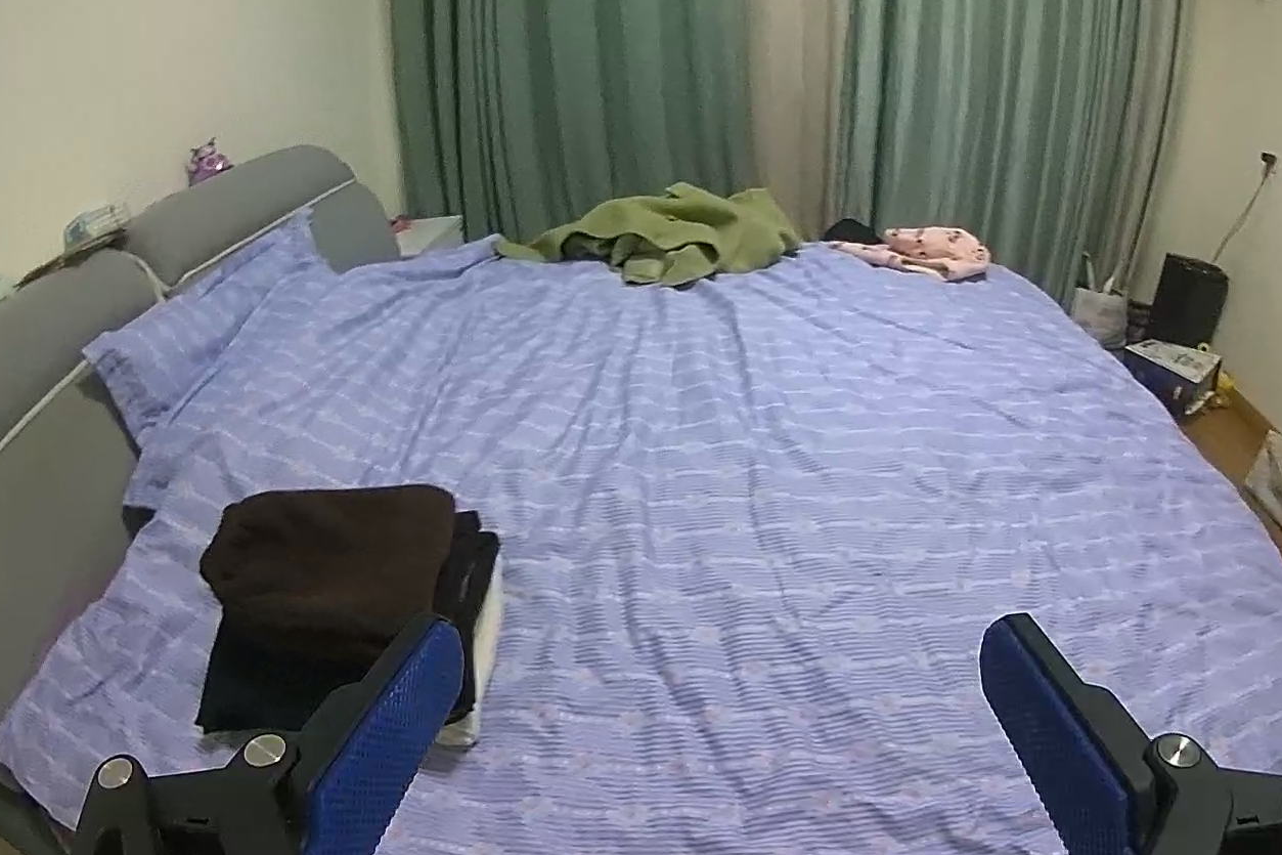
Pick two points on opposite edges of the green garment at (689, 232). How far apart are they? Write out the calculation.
Physical size ~ 63.3 cm
Endpoints: (547, 261), (783, 213)
Size in pixels = sqrt((783 - 547)**2 + (261 - 213)**2) = 241 px
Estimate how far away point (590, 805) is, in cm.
47.0
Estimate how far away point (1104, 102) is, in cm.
203.2
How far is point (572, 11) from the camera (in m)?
1.895
